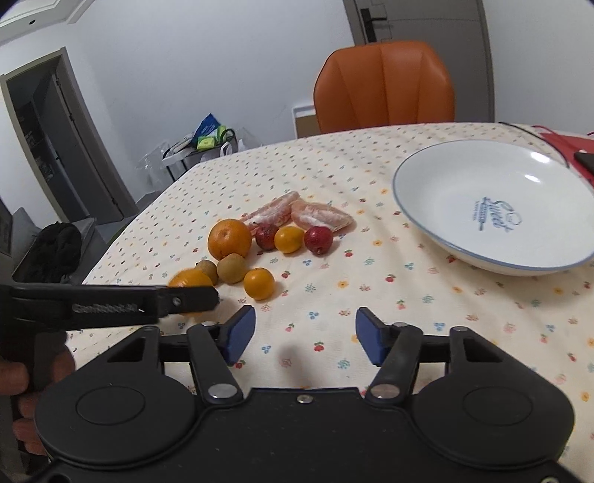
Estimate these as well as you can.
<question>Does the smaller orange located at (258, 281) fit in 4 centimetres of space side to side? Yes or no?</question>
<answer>yes</answer>
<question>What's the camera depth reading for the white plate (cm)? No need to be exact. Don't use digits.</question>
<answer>twenty-one centimetres</answer>
